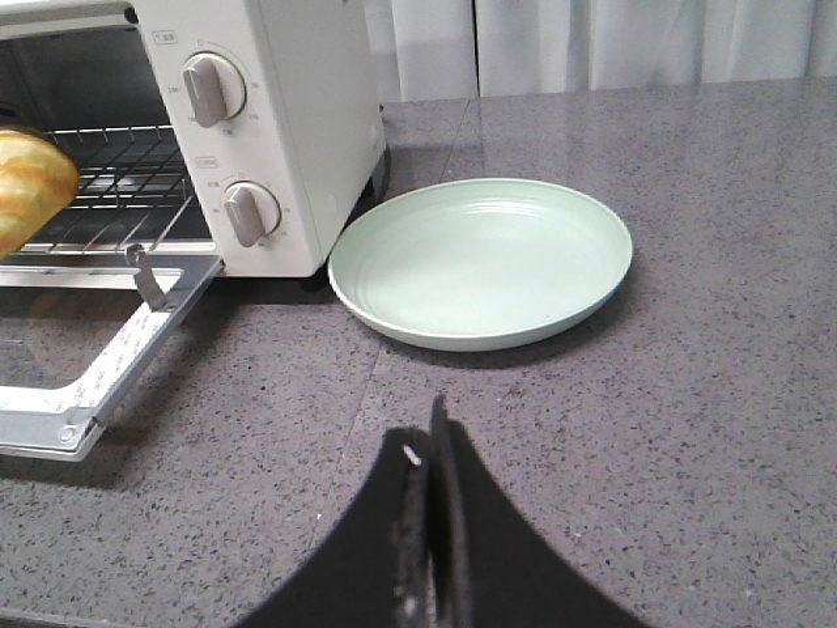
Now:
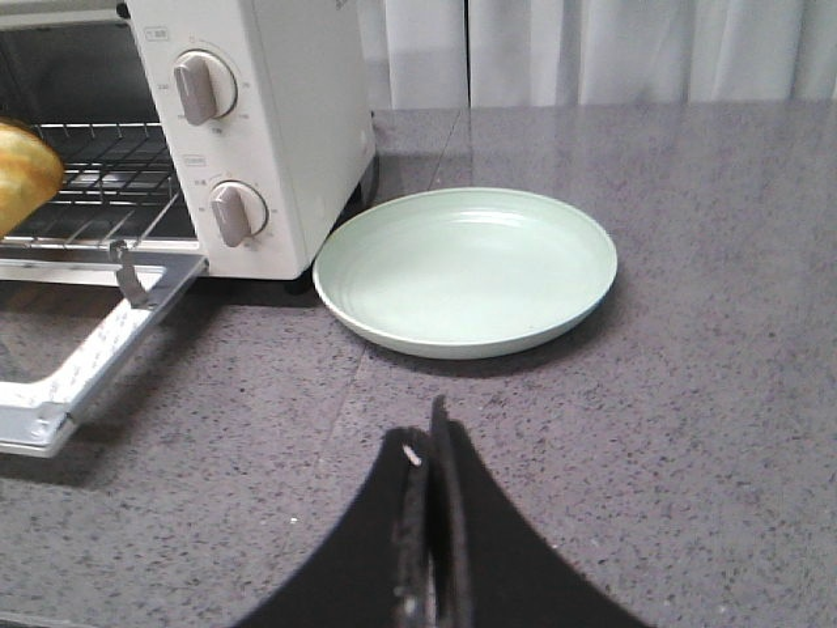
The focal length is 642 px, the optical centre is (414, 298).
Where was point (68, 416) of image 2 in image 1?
[95, 420]
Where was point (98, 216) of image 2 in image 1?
[115, 220]
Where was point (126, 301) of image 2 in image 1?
[145, 304]
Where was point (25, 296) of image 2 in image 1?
[47, 302]
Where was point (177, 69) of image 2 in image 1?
[186, 72]
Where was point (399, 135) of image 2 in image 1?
[409, 127]
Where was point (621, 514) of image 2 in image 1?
[644, 501]
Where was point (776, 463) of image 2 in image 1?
[799, 446]
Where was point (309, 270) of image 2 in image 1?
[324, 266]
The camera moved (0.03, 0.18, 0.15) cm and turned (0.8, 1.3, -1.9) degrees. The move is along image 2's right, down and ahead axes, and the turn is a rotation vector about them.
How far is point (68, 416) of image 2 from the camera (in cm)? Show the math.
Match in image 1: (95, 420)
Lens distortion: small
Without the rotation = (95, 420) rotated by (-0.8, -1.3, 1.9) degrees = (72, 420)
Shift in x = 72 - 68 = 4 px, too small to triangulate
Depth by eye: about 30.8 cm
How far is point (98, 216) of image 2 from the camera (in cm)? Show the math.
Match in image 1: (115, 220)
Lens distortion: small
Without the rotation = (115, 220) rotated by (-0.8, -1.3, 1.9) degrees = (100, 218)
Shift in x = 100 - 98 = 2 px, too small to triangulate
Depth by eye: about 52.2 cm
